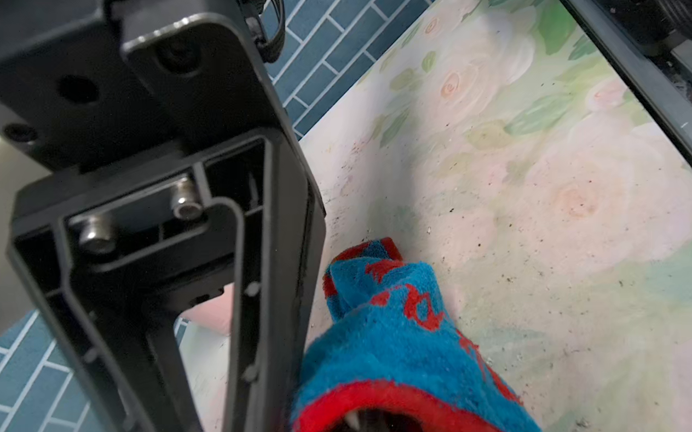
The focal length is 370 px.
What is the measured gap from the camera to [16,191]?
0.308 feet

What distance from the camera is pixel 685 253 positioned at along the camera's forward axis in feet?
0.504

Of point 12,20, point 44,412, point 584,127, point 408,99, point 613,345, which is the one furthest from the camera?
point 44,412

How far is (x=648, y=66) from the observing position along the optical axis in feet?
0.666

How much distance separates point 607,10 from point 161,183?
0.288 meters

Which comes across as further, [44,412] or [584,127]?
[44,412]

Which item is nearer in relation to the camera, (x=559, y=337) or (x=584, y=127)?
(x=559, y=337)

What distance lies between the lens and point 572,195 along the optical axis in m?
0.204

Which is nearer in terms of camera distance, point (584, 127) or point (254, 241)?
point (254, 241)

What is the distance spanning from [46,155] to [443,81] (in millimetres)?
353

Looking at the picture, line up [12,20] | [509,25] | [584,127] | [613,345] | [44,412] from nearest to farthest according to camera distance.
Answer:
[12,20] < [613,345] < [584,127] < [509,25] < [44,412]

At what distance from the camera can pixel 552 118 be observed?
0.786ft

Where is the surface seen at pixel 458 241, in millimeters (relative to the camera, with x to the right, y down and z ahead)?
(79, 17, 255)

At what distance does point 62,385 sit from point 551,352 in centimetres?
67.2

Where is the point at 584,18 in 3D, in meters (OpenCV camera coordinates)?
(0.175, -0.136, 0.259)

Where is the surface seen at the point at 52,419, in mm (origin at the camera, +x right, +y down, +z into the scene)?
(-414, 267, 543)

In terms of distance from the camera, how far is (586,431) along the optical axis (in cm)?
15.3

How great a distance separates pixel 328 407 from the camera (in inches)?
3.00

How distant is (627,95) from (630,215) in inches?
2.95

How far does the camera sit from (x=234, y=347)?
0.073 m

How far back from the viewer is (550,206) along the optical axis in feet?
0.696

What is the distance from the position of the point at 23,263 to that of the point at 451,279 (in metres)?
0.217

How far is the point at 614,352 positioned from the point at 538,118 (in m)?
0.151
